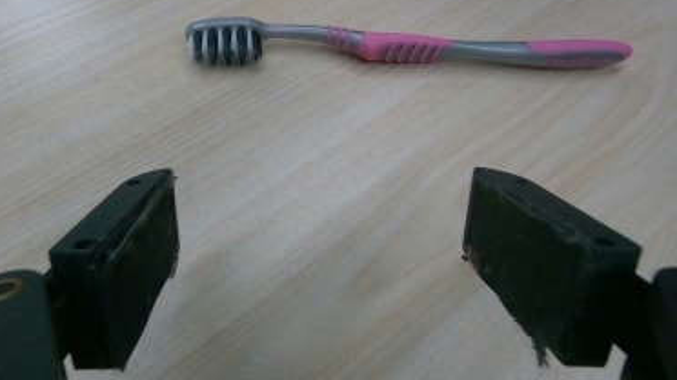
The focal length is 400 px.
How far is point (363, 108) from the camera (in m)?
0.154
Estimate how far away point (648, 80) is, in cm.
16.9
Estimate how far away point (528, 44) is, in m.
0.162
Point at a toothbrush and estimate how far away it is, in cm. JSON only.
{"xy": [224, 39], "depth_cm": 15.6}
